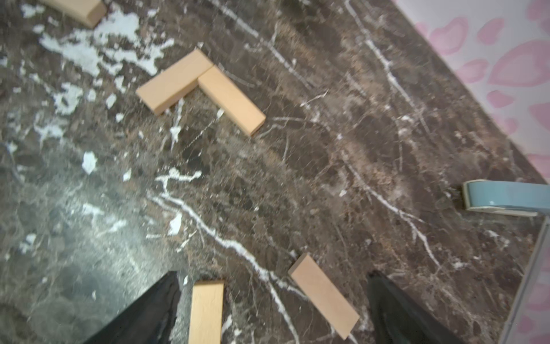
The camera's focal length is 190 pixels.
<question>How far off is the plank at (207,304) from the hand's fingertips? Give it in metres.</question>
<answer>0.135 meters</answer>
<question>remaining gripper advance to the block at (306,273)? Give it in metres.</question>
<answer>0.085 meters</answer>
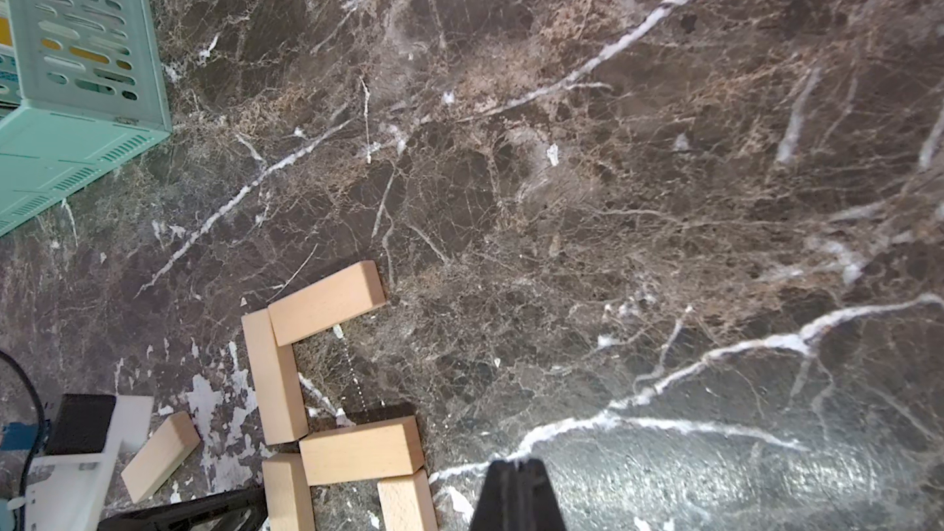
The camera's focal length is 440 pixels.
<question>How far off is the block at (345,294) from the hand's fingertips? Give it in metres.</question>
<answer>0.224 meters</answer>
<question>remaining gripper advance to the plank at (406,490)? Give it in metres.</question>
<answer>0.116 meters</answer>
